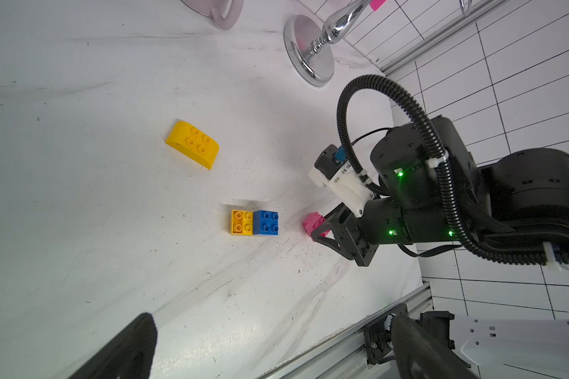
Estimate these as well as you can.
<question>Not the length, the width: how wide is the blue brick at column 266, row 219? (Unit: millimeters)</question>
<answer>I'd estimate 36 mm.</answer>
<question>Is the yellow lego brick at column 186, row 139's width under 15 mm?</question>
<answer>no</answer>
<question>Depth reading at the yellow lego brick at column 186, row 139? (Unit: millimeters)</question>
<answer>The depth is 279 mm.</answer>
